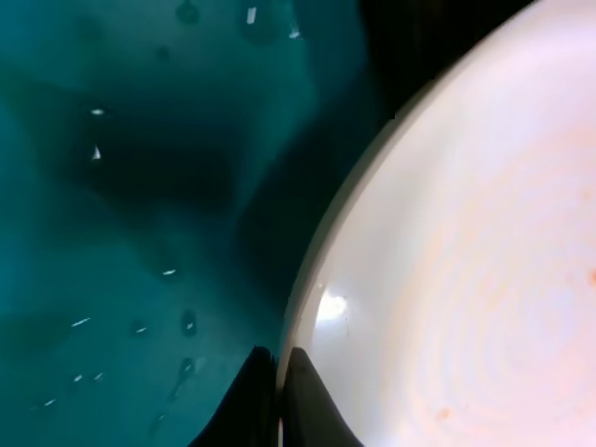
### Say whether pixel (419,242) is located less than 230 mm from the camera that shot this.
yes

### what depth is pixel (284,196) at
That's 13.1 cm.

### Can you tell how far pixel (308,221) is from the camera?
Estimated at 13.6 cm.

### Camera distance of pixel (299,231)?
Approximately 13.6 cm.

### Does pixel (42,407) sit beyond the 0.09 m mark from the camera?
yes

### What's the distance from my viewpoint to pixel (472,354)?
Depth: 13.3 cm.

